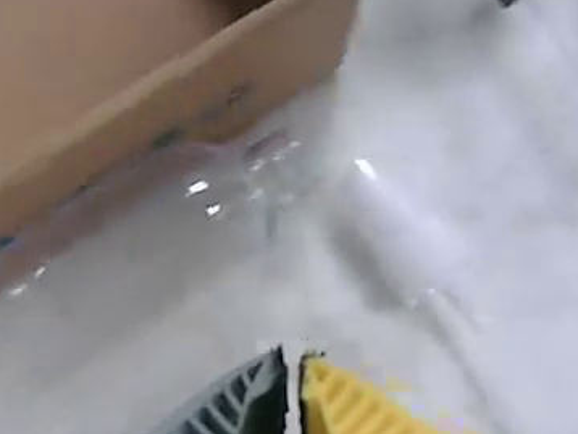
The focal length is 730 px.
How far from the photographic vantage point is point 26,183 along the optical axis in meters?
0.175

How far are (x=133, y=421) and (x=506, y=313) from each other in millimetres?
110

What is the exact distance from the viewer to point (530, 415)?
0.664ft

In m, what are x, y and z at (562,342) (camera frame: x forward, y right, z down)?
(0.208, 0.080, 0.037)

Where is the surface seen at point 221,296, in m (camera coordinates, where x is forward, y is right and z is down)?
(0.212, -0.019, 0.023)

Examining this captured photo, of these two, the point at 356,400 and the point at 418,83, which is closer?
the point at 356,400

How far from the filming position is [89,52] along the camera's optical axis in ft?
0.752

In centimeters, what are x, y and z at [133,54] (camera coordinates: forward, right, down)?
(22.9, -4.8, -5.0)

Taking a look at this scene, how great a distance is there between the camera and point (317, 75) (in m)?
0.223

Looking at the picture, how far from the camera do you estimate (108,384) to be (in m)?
0.204

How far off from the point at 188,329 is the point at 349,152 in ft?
0.237

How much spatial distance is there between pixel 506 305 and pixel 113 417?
116 mm

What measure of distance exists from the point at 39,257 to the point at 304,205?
77 millimetres

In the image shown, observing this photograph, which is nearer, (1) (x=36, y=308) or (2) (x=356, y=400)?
(2) (x=356, y=400)

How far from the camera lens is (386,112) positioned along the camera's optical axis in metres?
0.228

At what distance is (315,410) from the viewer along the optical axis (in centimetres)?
11.3

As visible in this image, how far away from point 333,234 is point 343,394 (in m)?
0.105

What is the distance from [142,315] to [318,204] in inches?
2.38

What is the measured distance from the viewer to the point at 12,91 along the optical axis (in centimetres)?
22.6

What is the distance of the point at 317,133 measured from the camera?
227 mm
